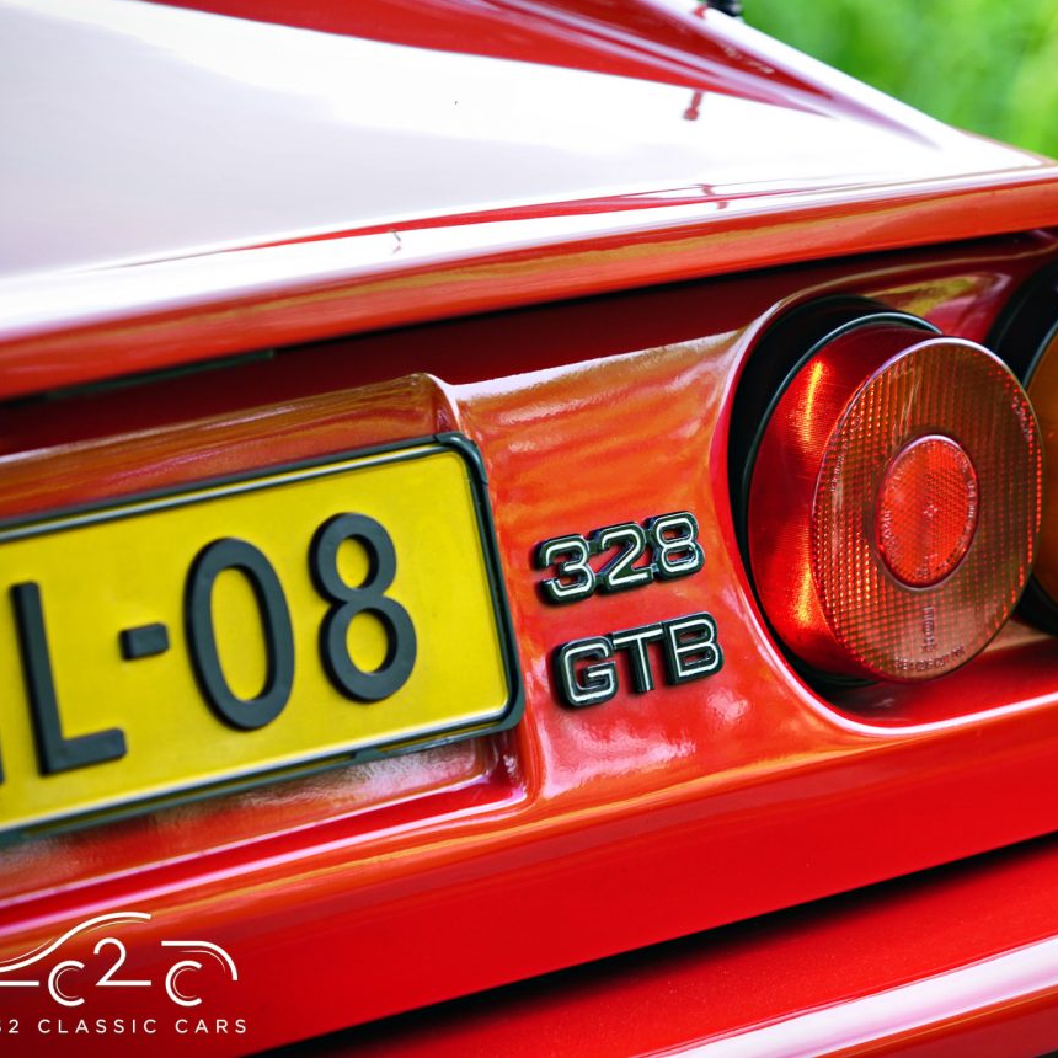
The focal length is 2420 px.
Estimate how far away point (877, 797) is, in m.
1.05
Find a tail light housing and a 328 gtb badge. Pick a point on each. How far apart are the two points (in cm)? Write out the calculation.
Tail light housing: pixel (892, 500), depth ≈ 100.6 cm
328 gtb badge: pixel (619, 575), depth ≈ 98.6 cm
Gap across the image ≈ 11.6 cm
Depth gap = 100.6 - 98.6 = 2.0 cm
Distance = √(gap across the image² + depth gap²) = √(11.6² + 2.0²) = 11.8 cm
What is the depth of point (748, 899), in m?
1.03
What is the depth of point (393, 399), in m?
0.95
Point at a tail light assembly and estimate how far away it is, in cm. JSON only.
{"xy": [1008, 470], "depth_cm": 104.0}
